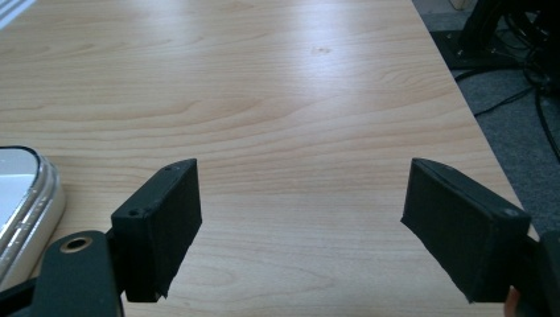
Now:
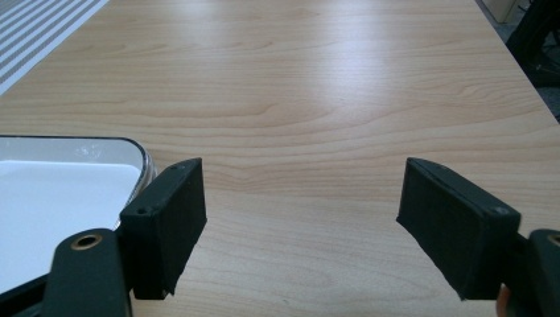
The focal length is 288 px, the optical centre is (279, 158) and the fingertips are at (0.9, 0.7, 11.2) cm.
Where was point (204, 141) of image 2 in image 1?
[123, 144]
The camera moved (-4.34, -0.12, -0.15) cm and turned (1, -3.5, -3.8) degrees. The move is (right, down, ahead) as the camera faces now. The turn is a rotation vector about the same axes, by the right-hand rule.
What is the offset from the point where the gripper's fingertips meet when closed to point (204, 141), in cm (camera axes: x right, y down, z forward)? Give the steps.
Same point in image 1: (123, 144)
Lens distortion: small
Corrected for the turn = (123, 144) rotated by (-1, 3.5, 3.8) degrees = (146, 140)
Parallax in x = 146 - 204 = -58 px
Pixels from centre = 146 - 279 = -133 px
Depth = (focal length × move right - pixels from centre × move ahead) / parallax = (288 × (-4.34) - (-133) × (-0.15)) / (-58) = (-1249.92 - 19.95) / (-58) = -1269.87 / (-58) = 21.9 cm
Right of the camera = (x - centre x) × depth / focal length = (204 - 279) × 21.9 / 288 = -5.7 cm
Down from the camera = (y - centre y) × depth / focal length = (141 - 158) × 21.9 / 288 = -1.3 cm
From the fingertips = (right, down, depth) - fingertips = (-5.7, -1.3, 21.9) - (0.9, 0.7, 11.2) = (-6.6, -2.0, 10.7) cm
Between the fingers? no
